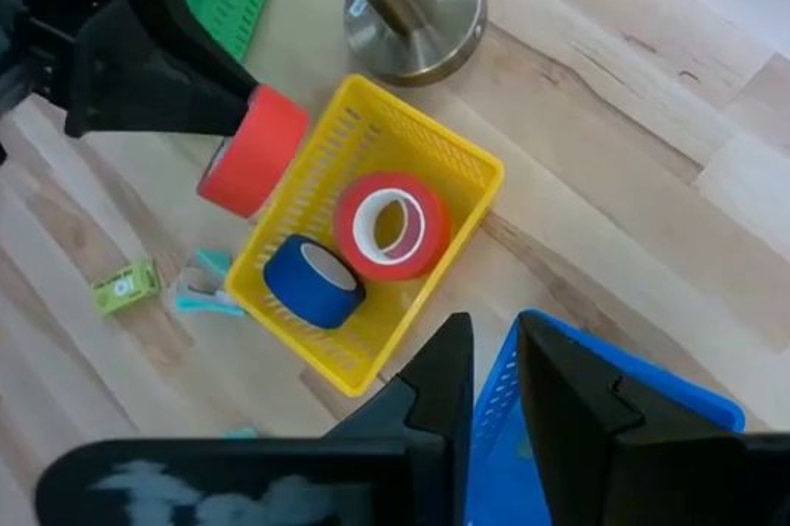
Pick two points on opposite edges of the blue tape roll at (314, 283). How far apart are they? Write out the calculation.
Real span: about 5.7 cm
Edges: (276, 253), (351, 313)
Apparent span = sqrt((351 - 276)^2 + (313 - 253)^2) = 96 px
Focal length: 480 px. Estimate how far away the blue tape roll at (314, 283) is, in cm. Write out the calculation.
Depth = focal length * real span / apparent span = 480 * 5.7 / 96 = 28.5 cm
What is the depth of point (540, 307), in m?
0.299
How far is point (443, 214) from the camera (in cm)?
27.9
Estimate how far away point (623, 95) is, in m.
0.293
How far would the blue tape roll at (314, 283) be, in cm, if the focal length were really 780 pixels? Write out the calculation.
Depth = focal length * real span / apparent span = 780 * 5.7 / 96 = 46.3 cm
